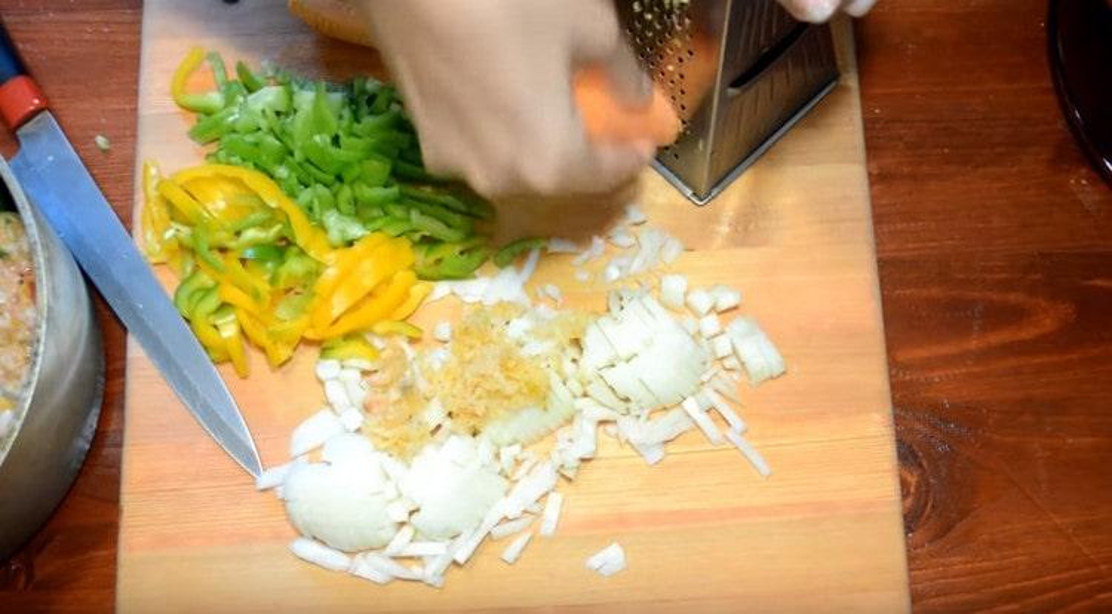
Judging from the image, how far is the green pepper strip at [449, 258] from the yellow pepper strip at [273, 200]? Answer: Around 3.1 inches
How far is point [405, 410] away from point [672, 86]? Answer: Around 6.7 inches
Determine whether point [672, 86] is positioned at a distance of less than 19 inches from the camera. (yes/no) Answer: No
The green pepper strip at [449, 258] — depth? Answer: Around 29.5 inches
Along the viewing direction, how far away is the yellow pepper strip at [273, 200]? Answer: Around 29.4 inches
When you look at this picture and think about how far things are from the camera, which would you say is nearer, point [535, 36] or point [770, 181]? Answer: Point [535, 36]
Calculate the distance from point [770, 181] to point [535, 36]. Answer: Around 7.7 inches
